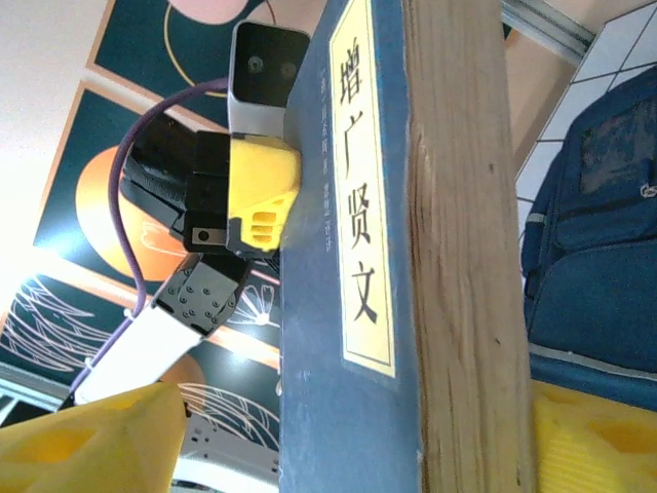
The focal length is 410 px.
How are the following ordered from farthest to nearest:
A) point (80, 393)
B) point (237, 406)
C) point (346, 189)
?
point (237, 406)
point (80, 393)
point (346, 189)

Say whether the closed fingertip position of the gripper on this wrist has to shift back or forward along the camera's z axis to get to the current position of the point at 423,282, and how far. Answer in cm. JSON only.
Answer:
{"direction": "back", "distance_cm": 2.4}

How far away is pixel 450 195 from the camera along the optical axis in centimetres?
7.3

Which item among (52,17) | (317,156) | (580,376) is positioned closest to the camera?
(317,156)

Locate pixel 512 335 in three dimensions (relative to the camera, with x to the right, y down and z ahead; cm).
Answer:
(3.2, 1.5, 7.0)

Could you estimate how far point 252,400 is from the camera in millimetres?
849

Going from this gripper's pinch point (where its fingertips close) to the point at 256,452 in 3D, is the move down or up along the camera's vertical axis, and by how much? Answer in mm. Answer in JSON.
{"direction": "down", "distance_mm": 218}

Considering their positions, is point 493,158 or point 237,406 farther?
point 237,406

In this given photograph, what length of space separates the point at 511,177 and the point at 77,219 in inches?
32.50

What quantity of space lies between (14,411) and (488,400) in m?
1.024

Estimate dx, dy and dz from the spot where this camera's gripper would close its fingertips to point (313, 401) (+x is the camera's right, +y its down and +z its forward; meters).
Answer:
(-0.007, 0.014, 0.037)

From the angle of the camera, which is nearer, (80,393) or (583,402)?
(583,402)

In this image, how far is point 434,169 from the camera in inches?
2.86

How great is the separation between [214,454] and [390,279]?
0.478m

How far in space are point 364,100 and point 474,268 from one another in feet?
0.156

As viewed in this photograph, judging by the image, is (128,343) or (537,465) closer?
(537,465)

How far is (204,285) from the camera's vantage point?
311mm

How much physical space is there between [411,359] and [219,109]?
2.269ft

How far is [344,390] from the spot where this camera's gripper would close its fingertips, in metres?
0.008

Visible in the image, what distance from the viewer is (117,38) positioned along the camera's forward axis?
0.663 meters

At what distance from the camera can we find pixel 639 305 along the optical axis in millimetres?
306

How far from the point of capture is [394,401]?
0.074m

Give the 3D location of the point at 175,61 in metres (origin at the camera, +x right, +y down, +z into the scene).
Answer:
(-0.257, -0.318, 0.675)

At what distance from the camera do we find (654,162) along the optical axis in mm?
354

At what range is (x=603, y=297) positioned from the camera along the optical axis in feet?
1.119

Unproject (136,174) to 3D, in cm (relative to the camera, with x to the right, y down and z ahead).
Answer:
(-13.7, -5.5, 28.8)

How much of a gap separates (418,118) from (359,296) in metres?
0.040
